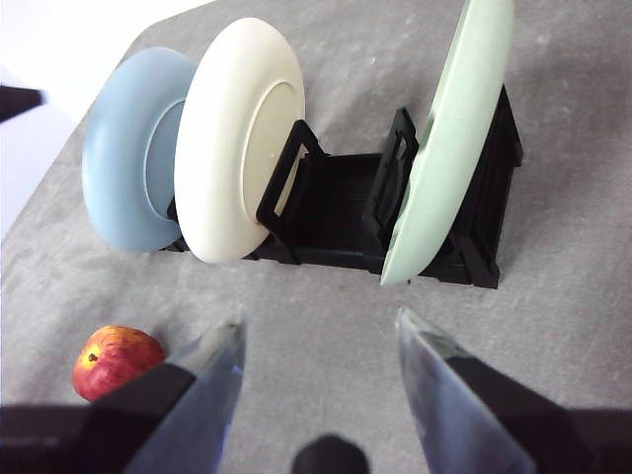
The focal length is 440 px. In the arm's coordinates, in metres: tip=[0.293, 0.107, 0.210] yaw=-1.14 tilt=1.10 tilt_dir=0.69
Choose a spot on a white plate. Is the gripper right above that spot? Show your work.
White plate: at (244, 104)
Where the gripper would land: (465, 459)
Offset right in the image ≈ -0.073 m
Offset up in the image ≈ 0.192 m
Image right, in the arm's axes = (cos(yaw), sin(yaw)) = (cos(-1.14), sin(-1.14)) = (0.418, -0.909)
Image up, in the arm's axes = (-sin(yaw), cos(yaw)) = (0.909, 0.418)
Move = offset right × image right + offset up × image up = -0.073 × (0.418, -0.909) + 0.192 × (0.909, 0.418) = (0.144, 0.147) m
New position = tip + move = (0.293, 0.107) + (0.144, 0.147) = (0.437, 0.254) m
Distance to move = √(0.144² + 0.147²) = 0.206 m
Lined up (within 0.02 m)? 0.206 ≥ 0.02, so no
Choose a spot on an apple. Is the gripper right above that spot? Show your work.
Apple: at (117, 355)
Where the gripper would land: (465, 459)
Offset right in the image ≈ -0.272 m
Offset up in the image ≈ 0.098 m
Image right, in the arm's axes = (cos(yaw), sin(yaw)) = (cos(-1.14), sin(-1.14)) = (0.418, -0.909)
Image up, in the arm's axes = (-sin(yaw), cos(yaw)) = (0.909, 0.418)
Move = offset right × image right + offset up × image up = -0.272 × (0.418, -0.909) + 0.098 × (0.909, 0.418) = (-0.025, 0.288) m
New position = tip + move = (0.293, 0.107) + (-0.025, 0.288) = (0.268, 0.395) m
Distance to move = √((-0.025)² + 0.288²) = 0.289 m
Lined up (within 0.02 m)? 0.289 ≥ 0.02, so no
